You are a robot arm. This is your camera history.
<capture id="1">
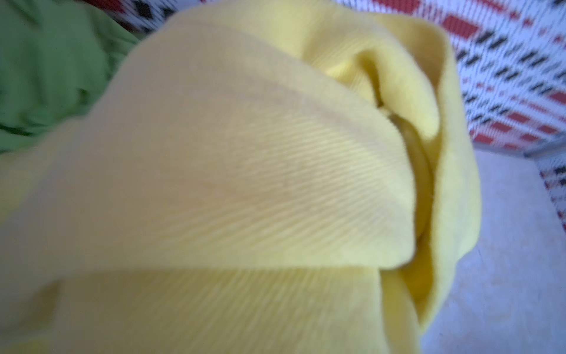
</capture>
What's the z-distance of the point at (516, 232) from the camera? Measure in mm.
453 mm.
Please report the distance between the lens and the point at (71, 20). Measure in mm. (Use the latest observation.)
169 mm.
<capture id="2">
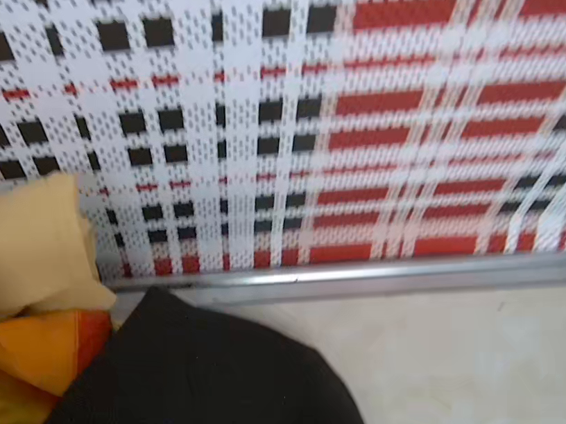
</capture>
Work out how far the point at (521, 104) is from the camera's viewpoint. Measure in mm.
427 mm.
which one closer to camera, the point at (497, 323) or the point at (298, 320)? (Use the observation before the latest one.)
The point at (298, 320).
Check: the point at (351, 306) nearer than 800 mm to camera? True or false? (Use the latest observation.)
True.
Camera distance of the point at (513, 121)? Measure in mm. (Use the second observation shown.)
438 mm.
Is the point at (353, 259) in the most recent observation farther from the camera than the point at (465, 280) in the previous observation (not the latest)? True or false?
True.
